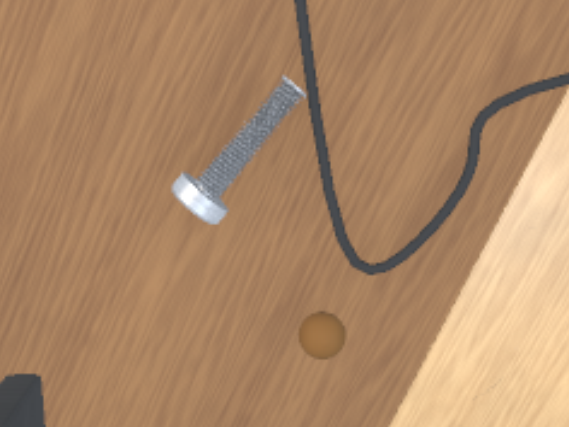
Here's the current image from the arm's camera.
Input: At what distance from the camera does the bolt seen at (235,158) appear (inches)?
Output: The bolt seen at (235,158) sits about 14.4 inches away.
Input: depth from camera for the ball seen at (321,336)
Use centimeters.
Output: I'd estimate 38.1 centimeters.
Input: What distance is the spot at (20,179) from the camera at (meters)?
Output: 0.377 meters from the camera.
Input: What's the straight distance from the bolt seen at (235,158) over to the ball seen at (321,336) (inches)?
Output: My estimate is 4.1 inches.
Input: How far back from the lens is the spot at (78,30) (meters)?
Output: Roughly 0.366 meters from the viewpoint.
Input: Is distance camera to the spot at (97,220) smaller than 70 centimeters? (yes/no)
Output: Yes.
